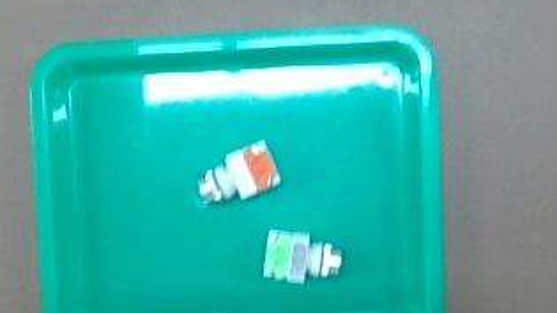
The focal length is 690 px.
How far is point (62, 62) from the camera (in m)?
0.57
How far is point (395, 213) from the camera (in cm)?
57.8
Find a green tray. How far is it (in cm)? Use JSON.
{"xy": [152, 271], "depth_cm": 59.7}
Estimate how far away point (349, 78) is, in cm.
57.6
